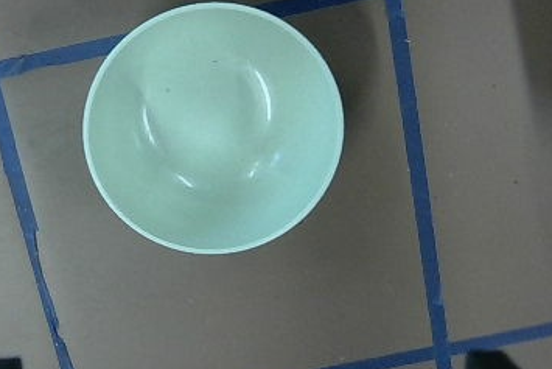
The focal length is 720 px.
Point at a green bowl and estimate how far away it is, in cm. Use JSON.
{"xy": [212, 115], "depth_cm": 42.8}
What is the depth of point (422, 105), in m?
0.430
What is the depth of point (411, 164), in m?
0.440
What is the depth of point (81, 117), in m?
0.432
